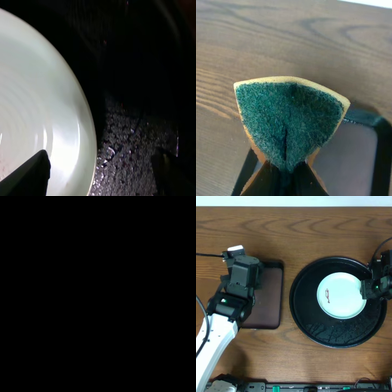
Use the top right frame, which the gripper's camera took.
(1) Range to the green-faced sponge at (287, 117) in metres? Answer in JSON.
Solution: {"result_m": 0.081}
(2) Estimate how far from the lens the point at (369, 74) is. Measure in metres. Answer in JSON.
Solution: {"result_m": 0.339}
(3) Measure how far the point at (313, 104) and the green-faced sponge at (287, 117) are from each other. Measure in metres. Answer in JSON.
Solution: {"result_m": 0.014}
